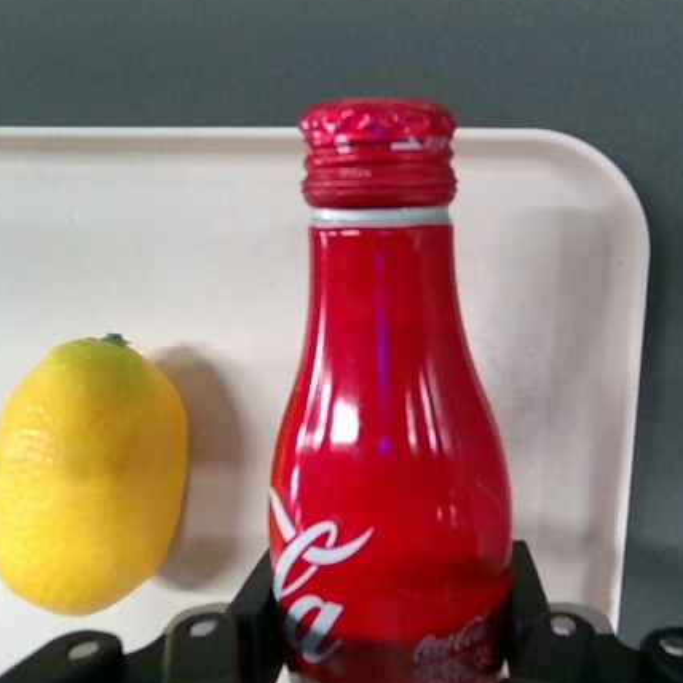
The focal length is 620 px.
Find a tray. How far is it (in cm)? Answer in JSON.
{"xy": [161, 238], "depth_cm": 21.4}
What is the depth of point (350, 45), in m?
0.203
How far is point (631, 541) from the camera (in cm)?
19.1
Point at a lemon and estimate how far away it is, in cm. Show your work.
Pixel: (88, 466)
Edges: (64, 613), (108, 336)
Span in the image = √((108 - 64)² + (613 - 336)²) = 280 px
Actual span ≈ 7.8 cm
Distance = focal length × actual span / span in the image = 620 × 7.8 / 280 = 17.3 cm
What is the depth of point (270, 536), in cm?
12.8
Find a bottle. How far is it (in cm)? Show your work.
Pixel: (388, 479)
Edges: (283, 420), (492, 420)
Span in the image = 492 - 283 = 209 px
Actual span ≈ 4.2 cm
Distance = focal length × actual span / span in the image = 620 × 4.2 / 209 = 12.5 cm
